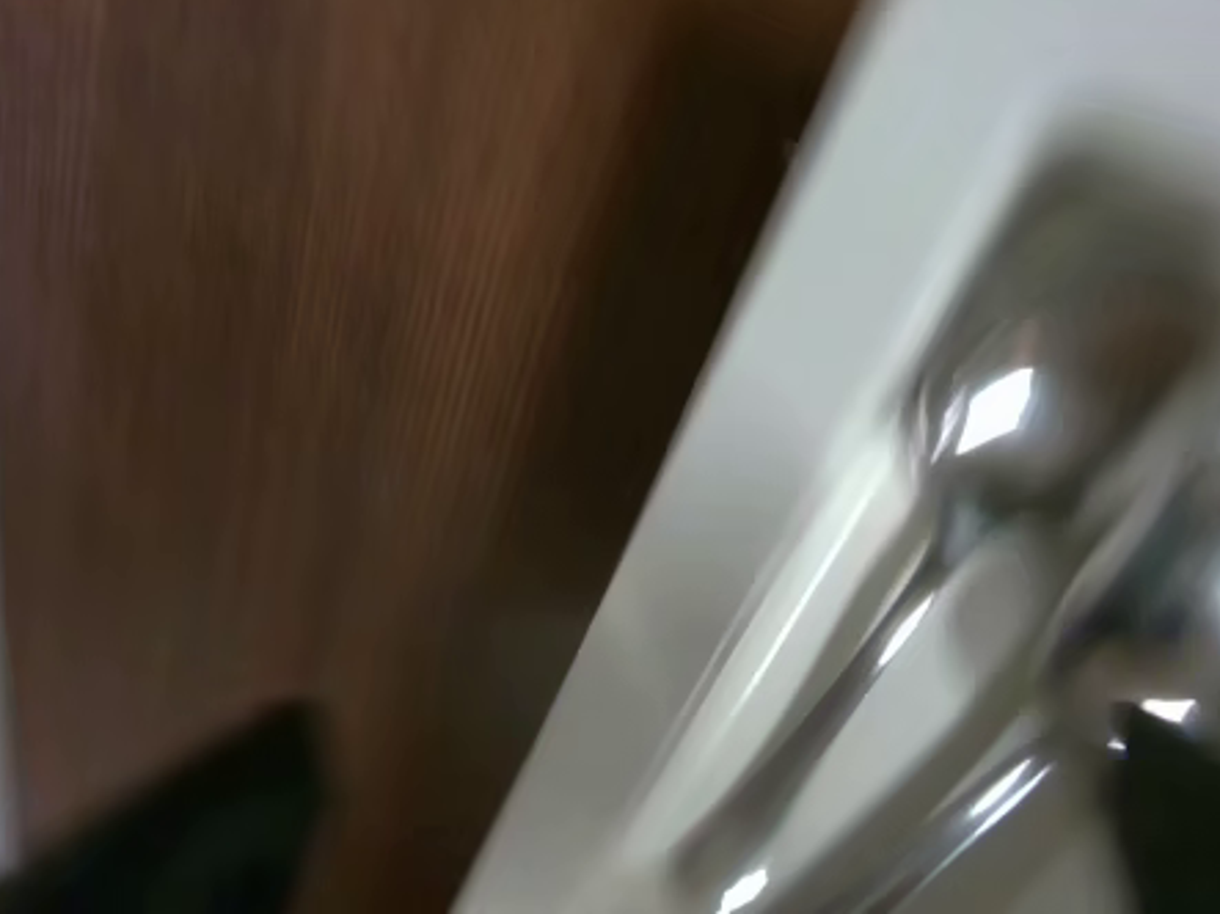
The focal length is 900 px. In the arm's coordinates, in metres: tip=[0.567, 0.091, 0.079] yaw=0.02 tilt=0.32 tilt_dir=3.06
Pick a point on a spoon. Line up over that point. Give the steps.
Spoon: pixel (1210, 640)
Where the gripper would land: (778, 576)
Offset right in the picture ≈ 0.067 m
Offset up in the picture ≈ -0.028 m
Picture right, in the arm's axes = (cos(yaw), sin(yaw)) = (cos(0.02), sin(0.02)) = (1.000, 0.020)
Picture up, in the arm's axes = (-sin(yaw), cos(yaw)) = (-0.020, 1.000)
Move = offset right * picture right + offset up * picture up = 0.067 * (1.000, 0.020) + (-0.028) * (-0.020, 1.000) = (0.068, -0.027) m
Target = tip + move = (0.567, 0.091) + (0.068, -0.027) = (0.635, 0.064) m
Length of the move = sqrt(0.068^2 + (-0.027)^2) = 0.073 m
Lined up before the move (within 0.02 m)? 0.073 >= 0.02, so no
